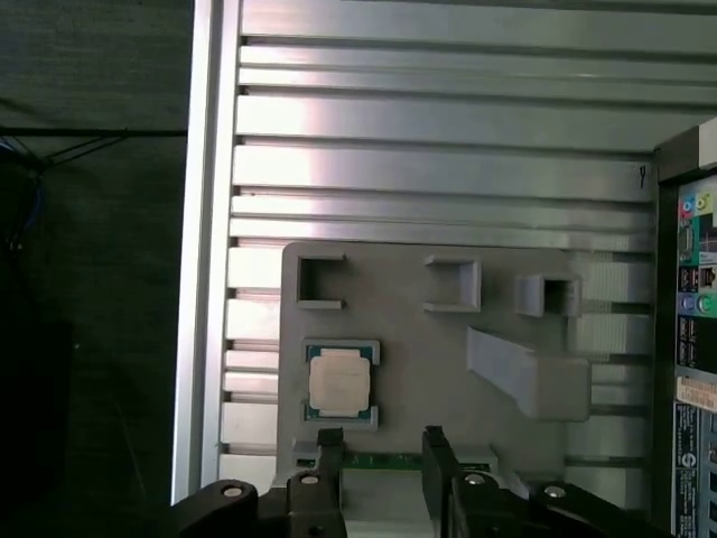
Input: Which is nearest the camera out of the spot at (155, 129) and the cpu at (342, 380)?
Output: It looks like the cpu at (342, 380) is nearer.
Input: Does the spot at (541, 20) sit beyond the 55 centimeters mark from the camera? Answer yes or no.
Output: No
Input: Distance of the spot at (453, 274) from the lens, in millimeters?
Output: 337 millimeters, roughly.
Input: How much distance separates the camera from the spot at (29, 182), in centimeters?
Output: Maybe 111.8 centimeters.
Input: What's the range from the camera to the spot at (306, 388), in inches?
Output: Approximately 13.1 inches.
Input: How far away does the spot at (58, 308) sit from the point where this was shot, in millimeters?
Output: Looks like 1196 millimeters.
